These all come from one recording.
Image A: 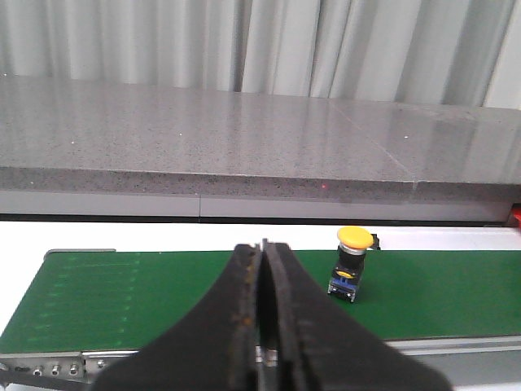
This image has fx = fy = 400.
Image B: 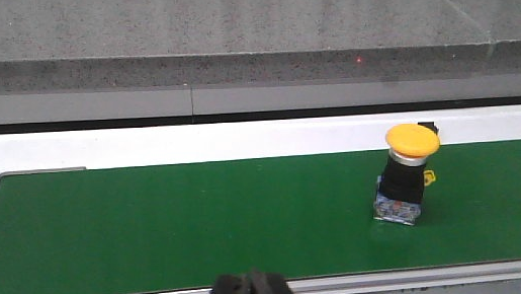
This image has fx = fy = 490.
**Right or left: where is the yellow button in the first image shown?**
right

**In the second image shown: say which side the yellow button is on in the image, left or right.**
right

